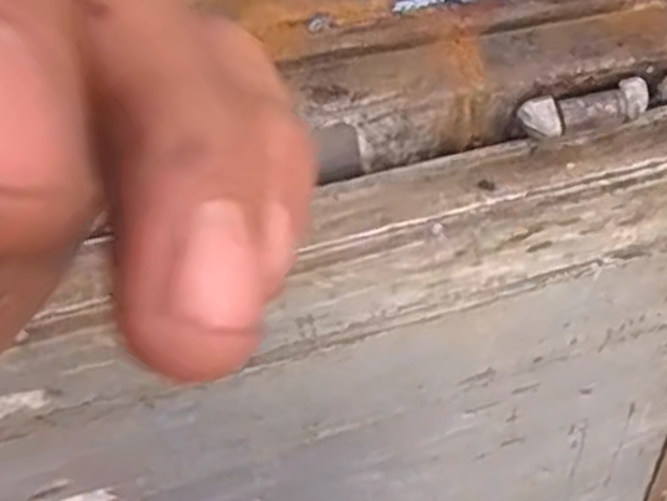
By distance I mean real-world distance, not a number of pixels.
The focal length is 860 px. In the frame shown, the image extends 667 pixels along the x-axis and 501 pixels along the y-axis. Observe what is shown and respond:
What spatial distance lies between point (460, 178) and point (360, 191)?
0.202 feet

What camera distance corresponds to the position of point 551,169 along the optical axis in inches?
20.49

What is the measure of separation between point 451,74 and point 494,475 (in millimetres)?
406

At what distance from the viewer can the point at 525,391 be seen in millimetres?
682

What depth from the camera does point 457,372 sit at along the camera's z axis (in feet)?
2.085

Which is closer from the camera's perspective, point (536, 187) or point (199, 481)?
point (536, 187)

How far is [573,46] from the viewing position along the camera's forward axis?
51.4cm

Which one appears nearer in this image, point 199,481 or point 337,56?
point 337,56

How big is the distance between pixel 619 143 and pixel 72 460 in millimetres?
394

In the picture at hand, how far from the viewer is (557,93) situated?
514 millimetres

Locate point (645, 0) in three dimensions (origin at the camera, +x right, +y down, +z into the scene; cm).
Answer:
(19.9, -16.0, 51.7)

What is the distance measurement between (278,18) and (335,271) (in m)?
0.150

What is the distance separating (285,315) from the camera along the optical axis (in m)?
0.533

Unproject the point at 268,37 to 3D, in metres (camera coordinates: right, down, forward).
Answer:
(-0.035, -0.122, 0.505)

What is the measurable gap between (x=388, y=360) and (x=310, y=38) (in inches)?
8.80

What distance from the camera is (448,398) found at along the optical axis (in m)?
0.656

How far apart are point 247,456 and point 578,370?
259 mm

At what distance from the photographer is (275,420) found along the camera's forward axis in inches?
24.07

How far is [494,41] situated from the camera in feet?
1.705

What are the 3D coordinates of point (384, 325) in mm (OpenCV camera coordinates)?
(35, 48, 567)
